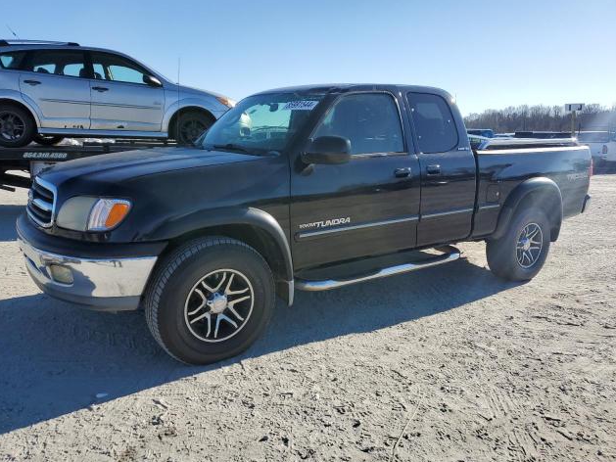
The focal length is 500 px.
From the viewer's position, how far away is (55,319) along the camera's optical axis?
4.03 metres

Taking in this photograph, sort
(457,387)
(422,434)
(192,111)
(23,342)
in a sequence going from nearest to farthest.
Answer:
(422,434), (457,387), (23,342), (192,111)

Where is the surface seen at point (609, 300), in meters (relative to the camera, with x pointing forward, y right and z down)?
(4.65, 2.80, 0.64)

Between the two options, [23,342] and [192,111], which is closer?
[23,342]

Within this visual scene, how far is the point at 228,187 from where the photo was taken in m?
3.29

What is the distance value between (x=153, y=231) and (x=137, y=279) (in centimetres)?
31

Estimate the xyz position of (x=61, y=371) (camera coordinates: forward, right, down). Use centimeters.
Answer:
(325, -159, 91)

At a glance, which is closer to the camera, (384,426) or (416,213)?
(384,426)

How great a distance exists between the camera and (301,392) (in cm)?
302

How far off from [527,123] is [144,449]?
55.0 meters

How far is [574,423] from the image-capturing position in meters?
2.74

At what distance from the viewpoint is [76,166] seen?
3.56m

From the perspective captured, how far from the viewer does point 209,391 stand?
3.04 m

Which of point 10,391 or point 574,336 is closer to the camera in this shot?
point 10,391

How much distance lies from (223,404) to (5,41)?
6.85 metres

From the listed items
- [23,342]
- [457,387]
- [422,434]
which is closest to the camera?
[422,434]

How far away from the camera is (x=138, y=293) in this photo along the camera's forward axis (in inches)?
122

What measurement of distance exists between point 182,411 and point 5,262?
382cm

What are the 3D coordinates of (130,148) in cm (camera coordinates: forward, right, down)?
(745, -263, -123)

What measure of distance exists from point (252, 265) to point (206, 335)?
551mm

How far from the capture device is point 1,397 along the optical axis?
114 inches

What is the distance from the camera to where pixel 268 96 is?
179 inches

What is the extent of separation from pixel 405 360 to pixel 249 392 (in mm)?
1108
